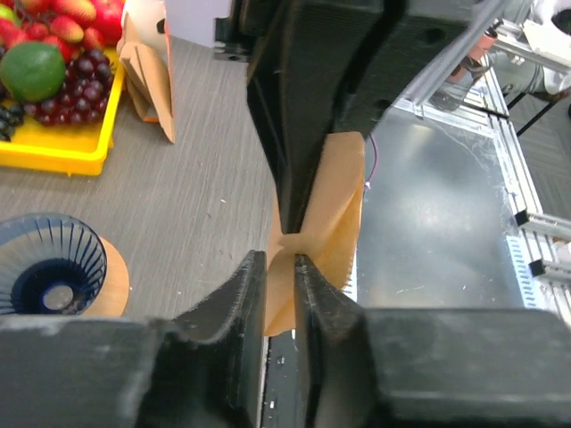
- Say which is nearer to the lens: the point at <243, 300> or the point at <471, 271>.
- the point at <243, 300>
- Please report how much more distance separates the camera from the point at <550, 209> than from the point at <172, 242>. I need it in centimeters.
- 166.6 centimeters
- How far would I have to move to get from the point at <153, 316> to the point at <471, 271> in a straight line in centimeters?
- 54.0 centimeters
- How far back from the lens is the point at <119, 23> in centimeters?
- 58.3 centimeters
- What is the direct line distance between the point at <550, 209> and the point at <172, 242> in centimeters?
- 246.3 centimeters
